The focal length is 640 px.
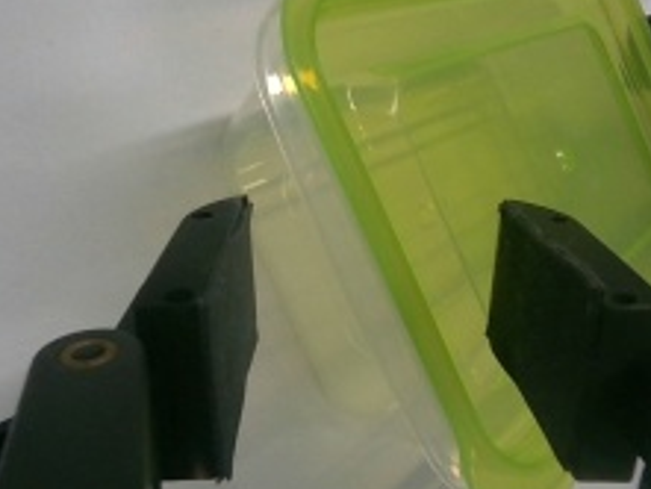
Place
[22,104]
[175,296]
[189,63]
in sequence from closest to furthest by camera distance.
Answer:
[175,296]
[22,104]
[189,63]

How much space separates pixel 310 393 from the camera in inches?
5.93

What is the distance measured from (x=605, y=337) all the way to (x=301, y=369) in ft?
0.282

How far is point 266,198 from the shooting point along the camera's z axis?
15.7 cm

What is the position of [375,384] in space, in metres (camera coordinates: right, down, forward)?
(0.013, 0.036, 0.163)

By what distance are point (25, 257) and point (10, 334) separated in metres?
0.015

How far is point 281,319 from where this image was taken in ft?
0.496

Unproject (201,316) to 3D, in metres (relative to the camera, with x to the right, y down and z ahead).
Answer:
(-0.015, 0.009, 0.079)

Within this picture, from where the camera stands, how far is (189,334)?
3.11 inches

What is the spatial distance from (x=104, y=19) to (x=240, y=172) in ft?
0.146

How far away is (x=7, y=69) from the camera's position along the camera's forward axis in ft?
0.417

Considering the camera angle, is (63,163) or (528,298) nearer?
(528,298)

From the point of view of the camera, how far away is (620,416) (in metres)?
0.080

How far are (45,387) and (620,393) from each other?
0.068 meters

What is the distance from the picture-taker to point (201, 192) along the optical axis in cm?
14.7

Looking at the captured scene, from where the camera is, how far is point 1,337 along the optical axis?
0.114 m

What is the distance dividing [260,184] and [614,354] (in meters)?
0.098

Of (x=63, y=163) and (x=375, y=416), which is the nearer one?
(x=63, y=163)

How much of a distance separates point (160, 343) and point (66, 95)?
0.076 meters

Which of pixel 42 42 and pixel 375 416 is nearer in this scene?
pixel 42 42

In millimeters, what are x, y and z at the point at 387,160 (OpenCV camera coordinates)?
(18, -24, 182)

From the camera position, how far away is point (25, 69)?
0.129 metres

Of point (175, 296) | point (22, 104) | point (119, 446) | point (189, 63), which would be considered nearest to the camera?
point (119, 446)
